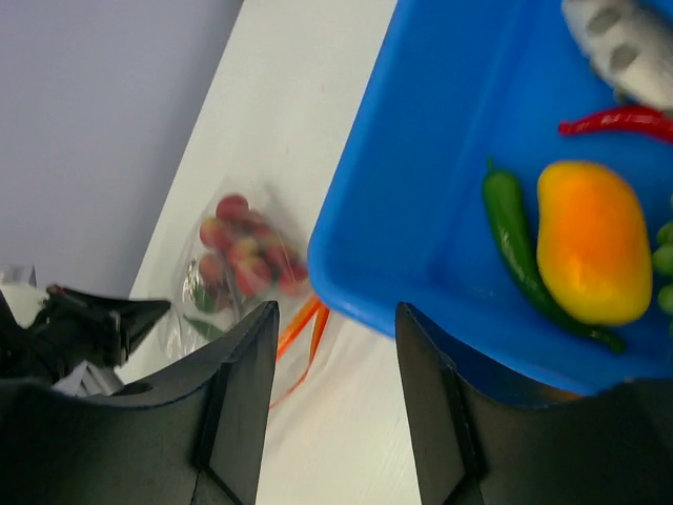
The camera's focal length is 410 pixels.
If the yellow pepper at (594, 242) were nudged toward the picture's centre line, which way would it travel, right or left?
left

Which half of a non-mirrored copy of this photo contains the yellow pepper at (594, 242), left or right?
right

To carry the fish at (619, 41) over to the green chili at (510, 227), should the arm head toward the right side of the frame?
no

If the hand sits mid-frame, which side of it, left or right, has less room to spare because of the fish at (619, 41)?
right

Suppose the green chili at (510, 227) stays put and the gripper edges right from the camera's view. Does the gap between them shrink?
yes

